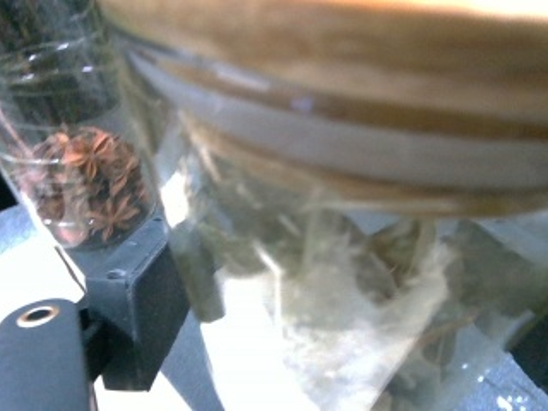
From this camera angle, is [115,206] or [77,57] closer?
[77,57]

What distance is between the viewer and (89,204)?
191 millimetres

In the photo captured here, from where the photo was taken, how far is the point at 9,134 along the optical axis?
0.17m

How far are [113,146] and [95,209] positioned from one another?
35 mm

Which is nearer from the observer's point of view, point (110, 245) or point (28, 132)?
point (28, 132)

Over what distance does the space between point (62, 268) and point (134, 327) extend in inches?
18.02

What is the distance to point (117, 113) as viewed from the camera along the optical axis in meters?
0.18

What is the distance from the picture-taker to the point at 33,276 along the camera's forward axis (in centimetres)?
45.4

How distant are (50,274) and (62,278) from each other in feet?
0.06

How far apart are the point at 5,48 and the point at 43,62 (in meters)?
0.01

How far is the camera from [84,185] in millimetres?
185

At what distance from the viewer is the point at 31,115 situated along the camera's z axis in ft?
0.54

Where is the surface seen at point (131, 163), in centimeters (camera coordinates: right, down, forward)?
(-7.3, -2.2, 19.6)

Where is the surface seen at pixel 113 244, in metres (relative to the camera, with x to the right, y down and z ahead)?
(-0.086, 0.021, 0.207)

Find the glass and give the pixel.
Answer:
[345,283]

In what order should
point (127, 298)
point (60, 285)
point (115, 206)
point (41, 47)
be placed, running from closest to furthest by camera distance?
point (127, 298) → point (41, 47) → point (115, 206) → point (60, 285)

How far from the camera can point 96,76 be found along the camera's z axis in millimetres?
168

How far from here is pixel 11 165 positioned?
175mm
